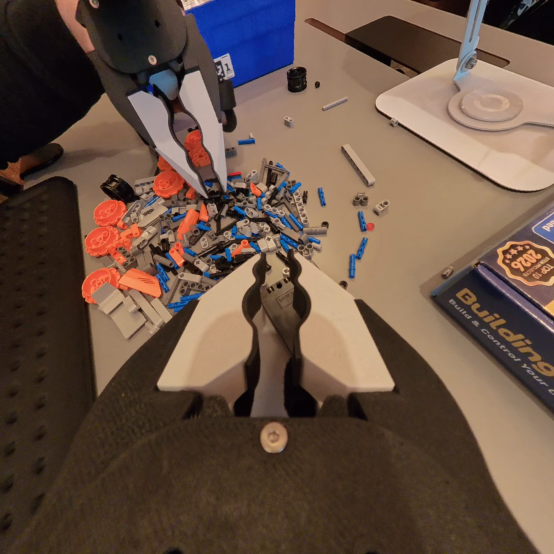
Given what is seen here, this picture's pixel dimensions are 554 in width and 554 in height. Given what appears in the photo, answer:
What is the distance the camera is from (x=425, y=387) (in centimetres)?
6.3

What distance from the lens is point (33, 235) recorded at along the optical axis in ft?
0.89

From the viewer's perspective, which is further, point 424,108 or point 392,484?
point 424,108

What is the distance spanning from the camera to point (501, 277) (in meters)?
0.14

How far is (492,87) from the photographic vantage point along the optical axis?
28.8 centimetres

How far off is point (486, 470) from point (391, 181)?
26.7 cm

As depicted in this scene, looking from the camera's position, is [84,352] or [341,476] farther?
[84,352]

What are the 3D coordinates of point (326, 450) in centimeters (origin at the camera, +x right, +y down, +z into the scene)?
(1.0, 3.5, 4.7)

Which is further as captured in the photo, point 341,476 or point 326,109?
point 326,109

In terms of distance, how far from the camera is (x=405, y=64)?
1.161 feet

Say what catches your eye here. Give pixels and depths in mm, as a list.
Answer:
- long grey beam (358, 164): 265 mm
- blue box (248, 33): 343 mm
- black perforated mat (39, 299): 228 mm
- printed box (509, 299): 132 mm
- dark grey block (280, 299): 188 mm
- black tyre (117, 185): 284 mm

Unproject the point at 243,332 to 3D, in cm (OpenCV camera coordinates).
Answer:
(-1.1, 1.9, 7.9)

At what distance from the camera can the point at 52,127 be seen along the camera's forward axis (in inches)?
11.37

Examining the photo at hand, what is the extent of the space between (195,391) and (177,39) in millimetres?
261

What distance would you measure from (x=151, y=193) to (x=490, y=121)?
40.9cm

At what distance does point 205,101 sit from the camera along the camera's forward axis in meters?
0.21

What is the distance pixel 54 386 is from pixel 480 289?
0.32 metres

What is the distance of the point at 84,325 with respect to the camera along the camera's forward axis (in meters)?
0.22
